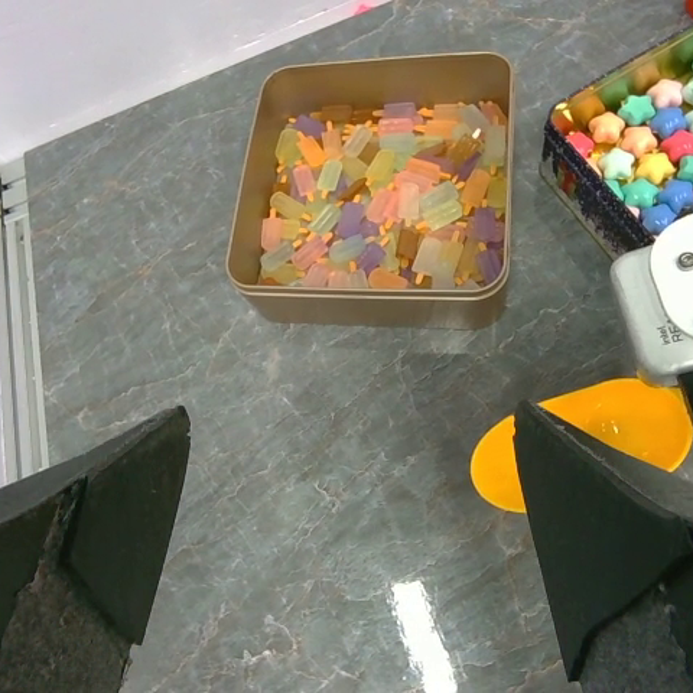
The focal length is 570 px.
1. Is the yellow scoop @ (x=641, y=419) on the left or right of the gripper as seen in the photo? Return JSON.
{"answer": "right"}
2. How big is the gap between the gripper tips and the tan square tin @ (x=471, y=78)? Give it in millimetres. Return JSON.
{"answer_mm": 346}
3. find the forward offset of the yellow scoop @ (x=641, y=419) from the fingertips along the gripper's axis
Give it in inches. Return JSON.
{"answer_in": 3.7}
